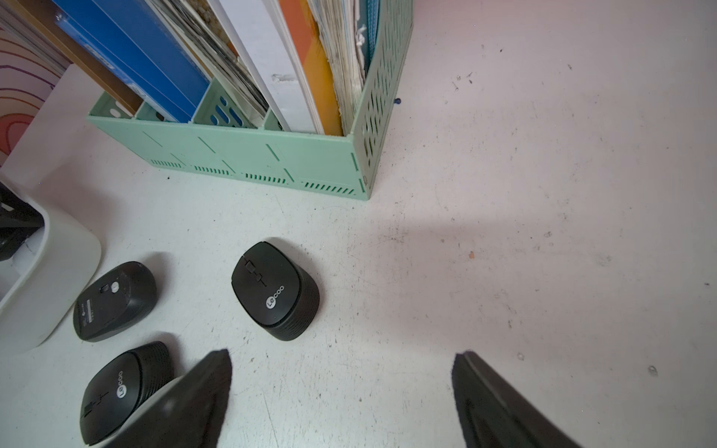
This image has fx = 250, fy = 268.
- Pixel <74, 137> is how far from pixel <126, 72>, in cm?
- Roughly 36.0 cm in a straight line.
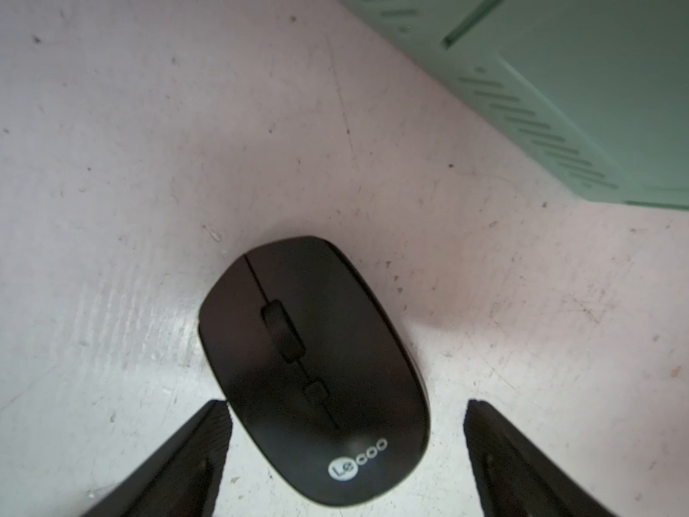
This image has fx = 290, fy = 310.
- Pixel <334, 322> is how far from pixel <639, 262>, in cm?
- Roughly 13.5 cm in a straight line.
